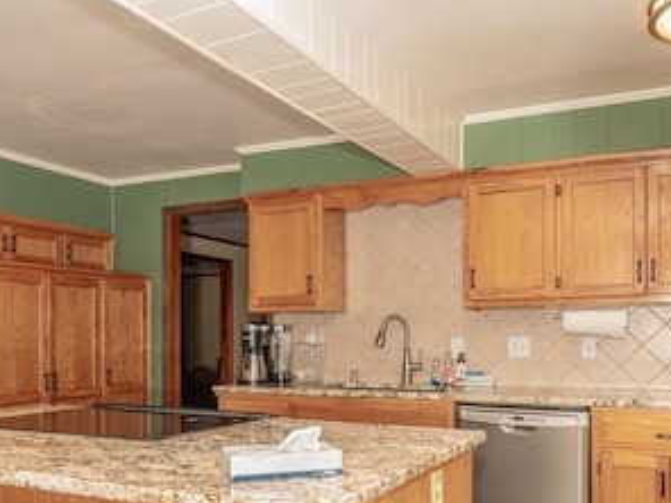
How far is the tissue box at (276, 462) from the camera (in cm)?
144.8
